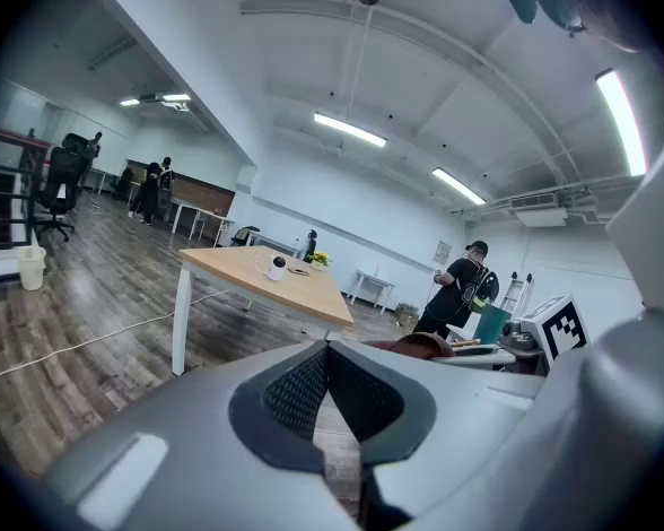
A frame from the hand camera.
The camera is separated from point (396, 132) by 2.41 metres.
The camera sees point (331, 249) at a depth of 3.88 metres.
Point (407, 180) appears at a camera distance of 3.40 metres.
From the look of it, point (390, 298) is 4.12 metres from the camera.
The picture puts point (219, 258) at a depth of 0.74 metres.
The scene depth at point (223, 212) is 3.55 metres.
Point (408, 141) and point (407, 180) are 1.03 metres apart.
